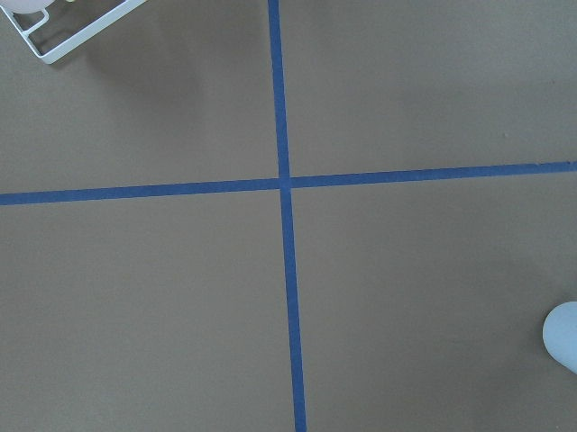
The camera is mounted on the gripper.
(1) What is the depth value of the spot at 159,157? Measure in cm. Return JSON.
Solution: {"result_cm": 37.5}
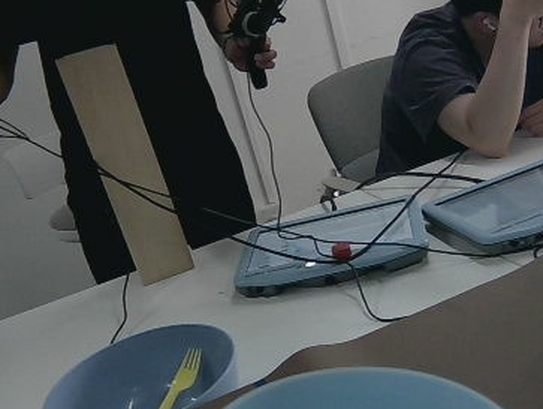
(2) What is the depth value of the spot at 51,23? Measure in cm. Return JSON.
Solution: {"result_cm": 106.6}
